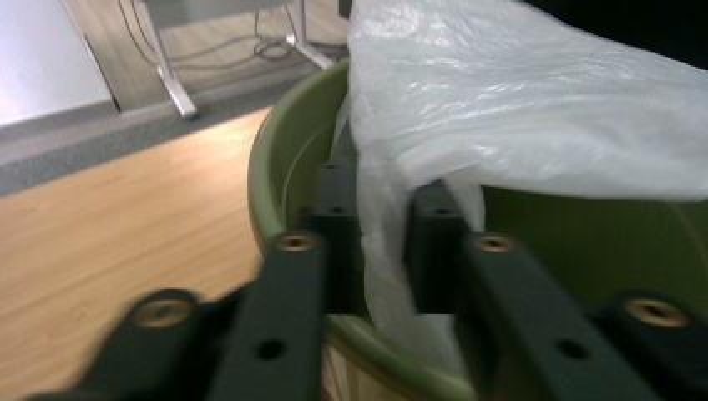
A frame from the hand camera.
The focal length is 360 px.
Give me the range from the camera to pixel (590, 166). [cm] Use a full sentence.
Pixel (590, 166) is at a depth of 11.8cm.
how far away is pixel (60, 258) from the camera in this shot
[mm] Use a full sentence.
The z-distance from the camera to pixel (60, 258) is 345mm.
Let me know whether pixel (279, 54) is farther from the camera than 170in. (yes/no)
no
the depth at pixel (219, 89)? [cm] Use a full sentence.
In this image, the depth of pixel (219, 89) is roughly 175.5cm.
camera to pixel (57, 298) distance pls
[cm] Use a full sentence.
Pixel (57, 298) sits 31.7cm from the camera.
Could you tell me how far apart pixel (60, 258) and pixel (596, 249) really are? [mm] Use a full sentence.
The distance from pixel (60, 258) to pixel (596, 249) is 444mm.
